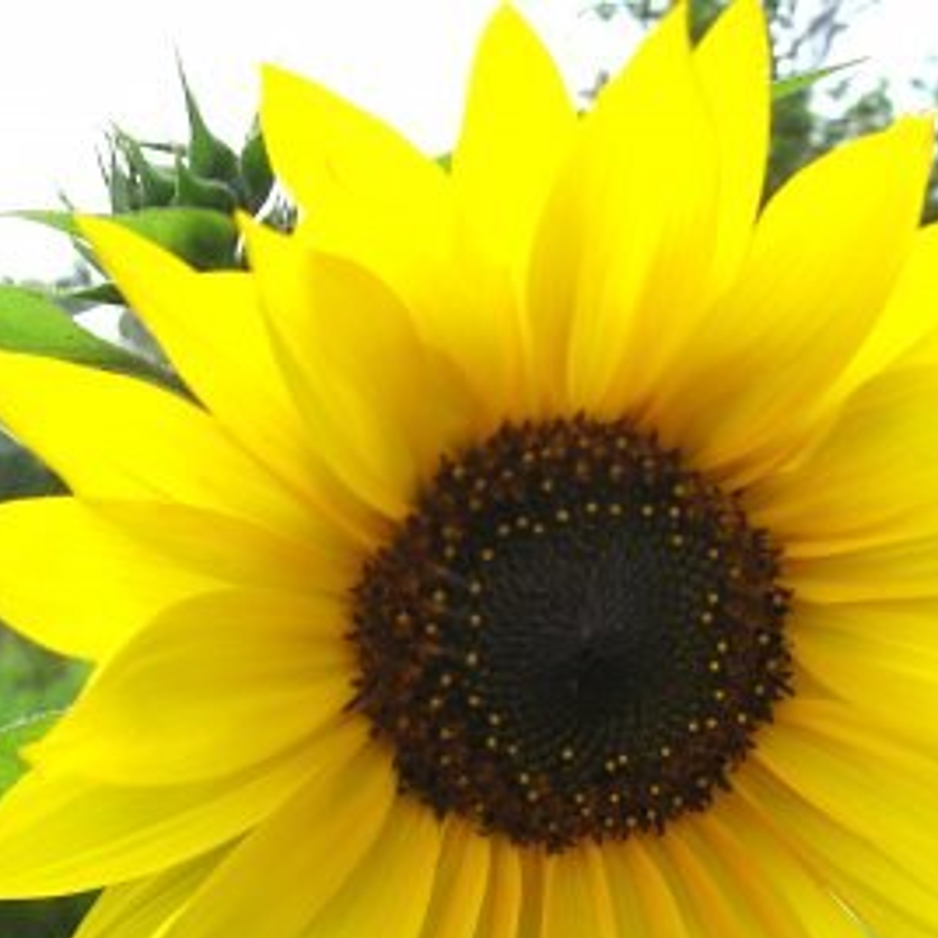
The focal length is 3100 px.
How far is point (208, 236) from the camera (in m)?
0.52
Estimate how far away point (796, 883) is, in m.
0.57
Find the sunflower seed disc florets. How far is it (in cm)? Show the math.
Pixel: (568, 635)
Edges: (362, 712), (775, 558)
Apparent size = √((775 − 362)² + (712 − 558)²) = 441 px
True size ≈ 8.2 cm
Distance from the camera = focal length × true size / apparent size = 3100 × 8.2 / 441 = 57.6 cm
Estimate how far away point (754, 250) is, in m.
0.52
